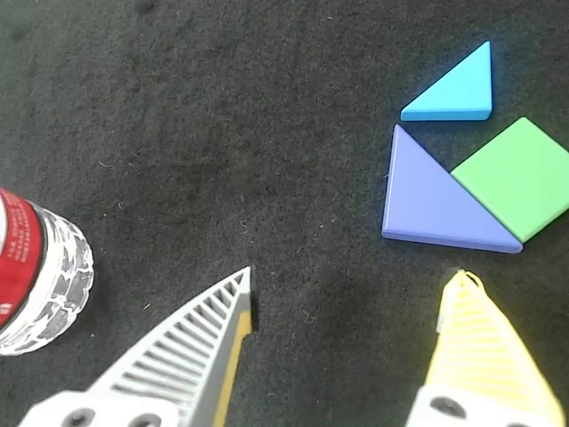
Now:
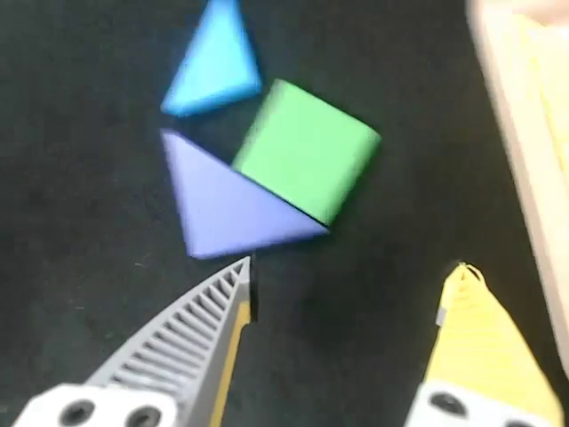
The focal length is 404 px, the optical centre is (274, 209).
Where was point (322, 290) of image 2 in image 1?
hidden
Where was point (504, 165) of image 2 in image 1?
out of view
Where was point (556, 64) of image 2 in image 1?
out of view
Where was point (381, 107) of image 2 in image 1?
out of view
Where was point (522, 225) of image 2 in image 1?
out of view
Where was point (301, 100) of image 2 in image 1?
[530, 131]
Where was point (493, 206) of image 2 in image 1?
out of view
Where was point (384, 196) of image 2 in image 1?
out of view
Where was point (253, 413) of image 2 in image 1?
[385, 399]
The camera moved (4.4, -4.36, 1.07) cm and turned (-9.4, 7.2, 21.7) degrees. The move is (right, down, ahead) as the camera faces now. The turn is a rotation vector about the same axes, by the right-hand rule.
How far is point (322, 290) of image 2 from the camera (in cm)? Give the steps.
Match in image 1: hidden, so can't triangulate
Depth ~ 14.0 cm
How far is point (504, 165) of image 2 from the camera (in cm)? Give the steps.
Match in image 1: out of view, so can't triangulate
Depth ~ 13.3 cm
